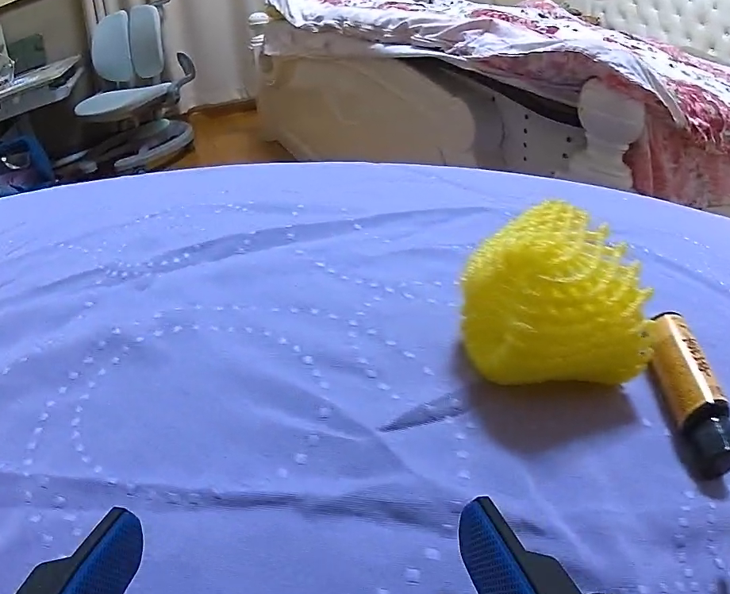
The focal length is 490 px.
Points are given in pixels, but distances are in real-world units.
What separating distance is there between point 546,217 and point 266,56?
196.2 centimetres

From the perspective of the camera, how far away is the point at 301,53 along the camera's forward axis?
4.785 feet

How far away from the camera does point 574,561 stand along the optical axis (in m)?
0.118

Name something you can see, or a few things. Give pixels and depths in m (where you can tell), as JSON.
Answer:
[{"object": "bed", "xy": [570, 64], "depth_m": 0.538}, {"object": "purple tablecloth", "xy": [132, 358], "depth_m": 0.186}, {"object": "black cap", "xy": [714, 445]}, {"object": "yellow foam net sleeve", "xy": [554, 304]}, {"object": "blue chair", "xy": [124, 89], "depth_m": 2.043}]

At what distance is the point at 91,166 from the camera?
1950 millimetres

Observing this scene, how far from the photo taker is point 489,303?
0.163 metres

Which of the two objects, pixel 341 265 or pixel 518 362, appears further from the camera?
pixel 341 265

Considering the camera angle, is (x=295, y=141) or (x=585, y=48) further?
(x=295, y=141)

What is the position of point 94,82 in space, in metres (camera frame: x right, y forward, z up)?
(-1.346, 2.106, 1.199)

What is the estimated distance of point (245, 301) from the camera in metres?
0.218

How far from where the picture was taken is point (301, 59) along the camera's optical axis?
153.8 centimetres

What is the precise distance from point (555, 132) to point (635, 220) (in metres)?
0.463

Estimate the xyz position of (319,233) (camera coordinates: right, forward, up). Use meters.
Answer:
(-0.024, 0.268, 0.035)

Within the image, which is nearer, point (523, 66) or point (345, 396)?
point (345, 396)

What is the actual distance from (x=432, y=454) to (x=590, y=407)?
0.067 metres

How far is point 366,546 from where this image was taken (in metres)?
0.125

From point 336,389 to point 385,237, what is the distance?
113 mm

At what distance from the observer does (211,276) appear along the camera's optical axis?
23.5 cm
